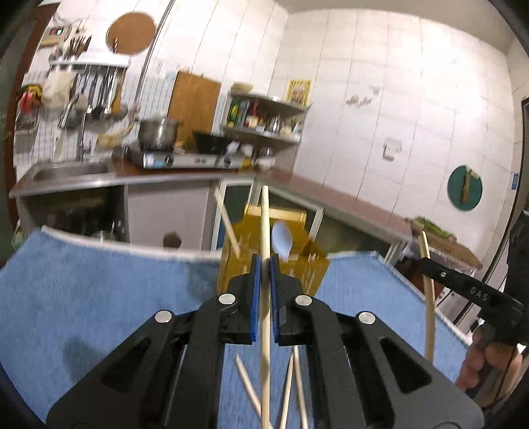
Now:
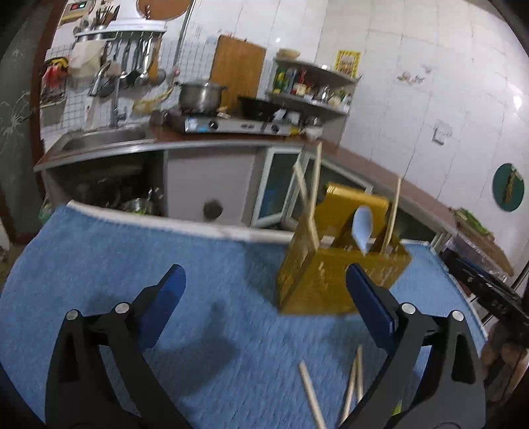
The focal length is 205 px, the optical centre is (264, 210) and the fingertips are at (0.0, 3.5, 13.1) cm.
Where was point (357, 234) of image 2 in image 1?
[277, 246]
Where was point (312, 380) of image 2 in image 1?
[247, 370]
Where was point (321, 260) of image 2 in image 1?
[244, 268]
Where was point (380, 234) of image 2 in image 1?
[303, 245]
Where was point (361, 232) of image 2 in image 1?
[281, 243]
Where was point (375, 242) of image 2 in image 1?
[301, 252]
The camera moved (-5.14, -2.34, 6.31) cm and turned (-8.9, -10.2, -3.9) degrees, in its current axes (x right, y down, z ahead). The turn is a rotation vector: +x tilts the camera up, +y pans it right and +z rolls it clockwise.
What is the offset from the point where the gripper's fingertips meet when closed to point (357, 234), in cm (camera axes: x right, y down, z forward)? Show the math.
Same point in image 1: (277, 246)
Lens distortion: too large to triangulate
Estimated depth ≈ 26.2 cm
Right of the camera ≈ 12.9 cm
Down from the camera ≈ 3.3 cm
From the fingertips = (right, down, depth) - fingertips = (12.9, 3.3, 26.2) - (0.0, 3.5, 13.1) = (12.9, -0.2, 13.1) cm
Would the fingertips close on that exact spot? no
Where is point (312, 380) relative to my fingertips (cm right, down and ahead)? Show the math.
Same point in image 1: (247, 370)
Lens distortion: too large to triangulate
Estimated depth ≈ 17.6 cm
Right of the camera ≈ 5.7 cm
Down from the camera ≈ 20.3 cm
From the fingertips = (right, down, depth) - fingertips = (5.7, 20.3, 17.6) - (0.0, 3.5, 13.1) = (5.7, 16.8, 4.5) cm
Would the fingertips close on that exact spot? no
